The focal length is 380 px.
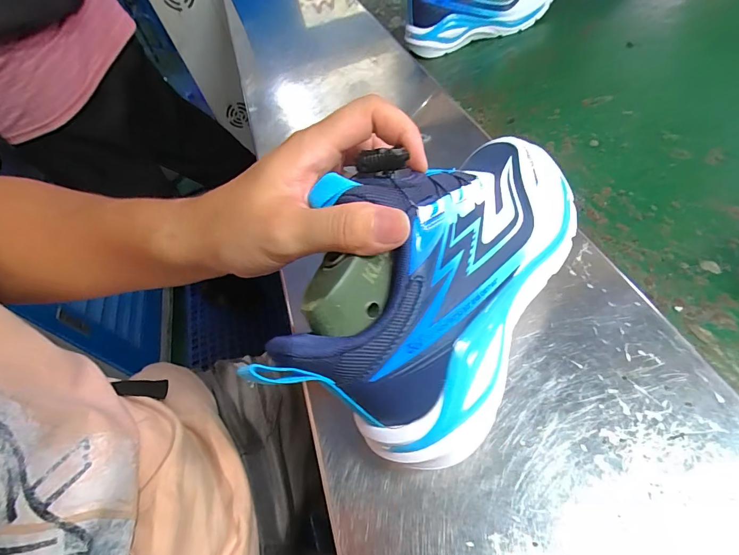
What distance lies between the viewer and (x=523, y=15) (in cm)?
54.0

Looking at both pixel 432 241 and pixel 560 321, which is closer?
pixel 432 241

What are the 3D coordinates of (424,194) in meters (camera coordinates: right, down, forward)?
(0.027, -0.041, 0.186)

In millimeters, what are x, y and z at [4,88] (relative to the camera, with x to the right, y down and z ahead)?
(-530, -274, 549)

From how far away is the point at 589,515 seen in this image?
0.191 meters

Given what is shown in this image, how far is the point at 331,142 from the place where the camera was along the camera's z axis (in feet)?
0.620

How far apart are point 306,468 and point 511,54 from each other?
0.654 m

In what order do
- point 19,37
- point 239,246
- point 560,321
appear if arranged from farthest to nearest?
point 19,37
point 560,321
point 239,246

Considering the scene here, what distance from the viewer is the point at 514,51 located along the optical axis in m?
0.582

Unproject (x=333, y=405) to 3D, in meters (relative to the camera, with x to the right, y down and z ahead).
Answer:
(-0.042, 0.151, 0.447)

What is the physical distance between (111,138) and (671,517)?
2.893ft

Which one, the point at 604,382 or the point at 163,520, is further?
the point at 163,520

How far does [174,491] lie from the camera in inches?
11.01

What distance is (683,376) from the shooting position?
0.220 metres

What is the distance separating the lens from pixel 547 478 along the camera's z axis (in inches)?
8.03

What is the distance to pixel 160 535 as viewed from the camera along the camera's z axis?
0.258 metres

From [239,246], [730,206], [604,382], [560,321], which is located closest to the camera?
[239,246]

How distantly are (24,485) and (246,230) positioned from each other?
174 millimetres

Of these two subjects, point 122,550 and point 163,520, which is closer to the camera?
point 122,550

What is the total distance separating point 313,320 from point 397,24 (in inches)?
27.62

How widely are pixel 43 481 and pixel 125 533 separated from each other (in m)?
0.062

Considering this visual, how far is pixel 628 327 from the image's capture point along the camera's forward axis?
0.792ft

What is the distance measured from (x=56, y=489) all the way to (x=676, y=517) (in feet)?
1.056
